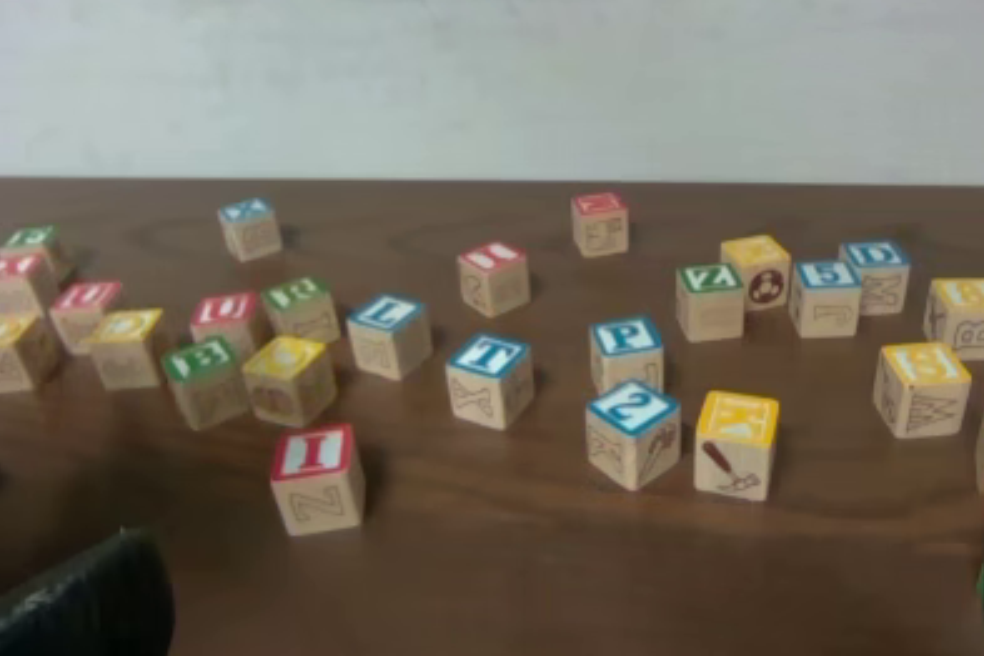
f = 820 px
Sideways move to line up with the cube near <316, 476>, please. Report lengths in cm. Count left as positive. 10.1
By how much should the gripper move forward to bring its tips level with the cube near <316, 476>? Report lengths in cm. 18.8
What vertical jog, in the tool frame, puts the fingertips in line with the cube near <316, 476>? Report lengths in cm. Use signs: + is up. -12.0
